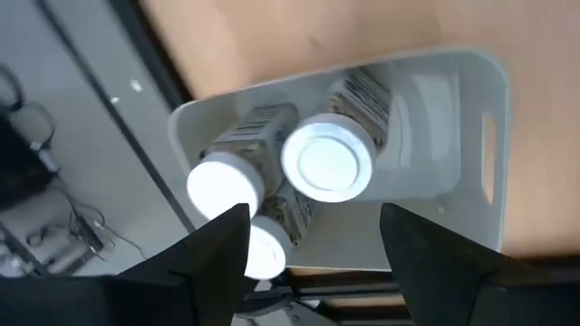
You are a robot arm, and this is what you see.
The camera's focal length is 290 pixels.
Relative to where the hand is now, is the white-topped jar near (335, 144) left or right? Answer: The side of the gripper that the white-topped jar near (335, 144) is on is the right.
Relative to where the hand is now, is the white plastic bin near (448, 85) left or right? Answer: The side of the gripper that the white plastic bin near (448, 85) is on is the right.
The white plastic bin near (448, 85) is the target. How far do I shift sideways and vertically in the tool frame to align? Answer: To line the gripper up with the white plastic bin near (448, 85) in its own frame, it should move 3.9 inches to the right and 1.5 inches up.
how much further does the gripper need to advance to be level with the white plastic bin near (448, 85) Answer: The approach depth from the fingertips to the white plastic bin near (448, 85) is about 4.6 inches.
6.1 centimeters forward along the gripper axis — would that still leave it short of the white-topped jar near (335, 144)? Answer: no
